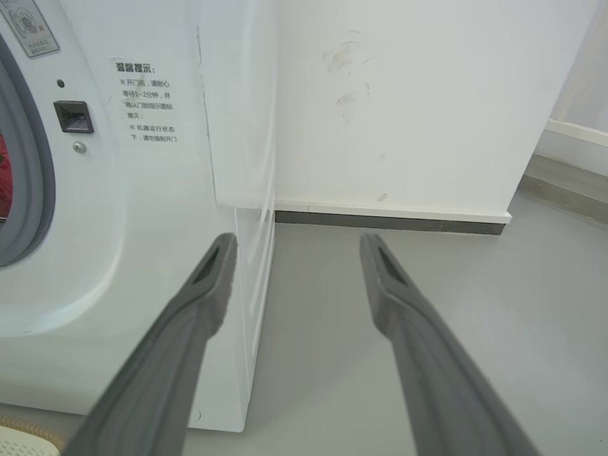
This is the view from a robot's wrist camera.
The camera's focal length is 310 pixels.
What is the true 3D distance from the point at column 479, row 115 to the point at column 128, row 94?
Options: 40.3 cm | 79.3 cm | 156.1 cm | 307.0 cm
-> 79.3 cm
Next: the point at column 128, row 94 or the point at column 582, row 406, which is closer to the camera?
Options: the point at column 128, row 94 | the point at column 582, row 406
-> the point at column 128, row 94
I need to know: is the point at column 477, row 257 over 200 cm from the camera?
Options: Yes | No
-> No
